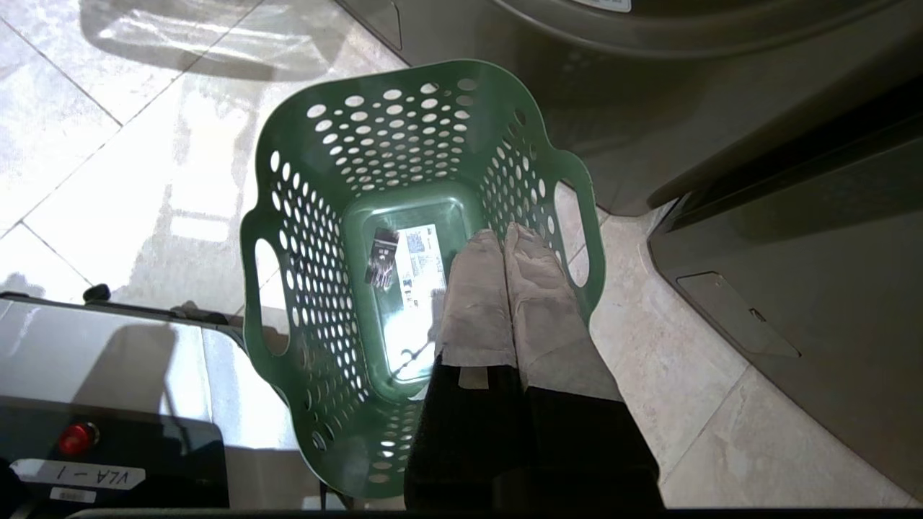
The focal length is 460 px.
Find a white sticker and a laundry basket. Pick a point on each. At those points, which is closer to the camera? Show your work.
White sticker: at (65, 494), depth ≈ 44.4 cm
Laundry basket: at (408, 148), depth ≈ 62.8 cm
Comparison: 44.4 < 62.8
Closer: white sticker
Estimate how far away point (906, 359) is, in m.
0.492
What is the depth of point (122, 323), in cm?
46.1
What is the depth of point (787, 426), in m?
0.784
